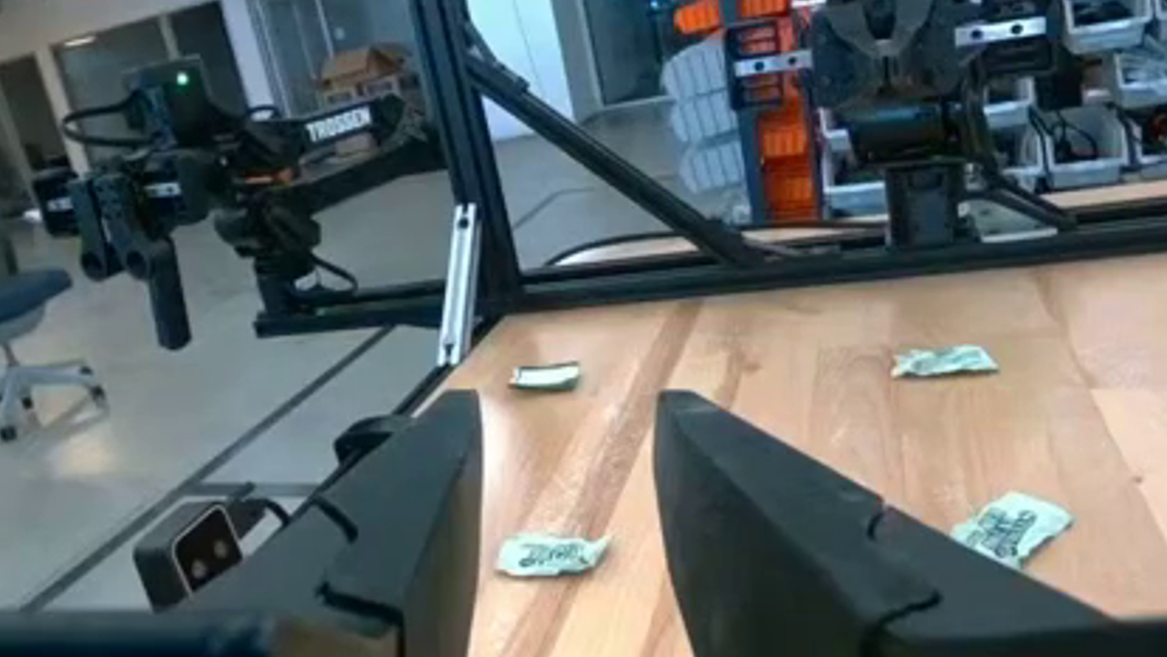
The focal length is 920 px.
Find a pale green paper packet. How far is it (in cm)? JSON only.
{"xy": [536, 551], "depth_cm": 45.1}
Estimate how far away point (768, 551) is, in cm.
7.3
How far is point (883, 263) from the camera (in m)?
0.692
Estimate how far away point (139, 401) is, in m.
3.331
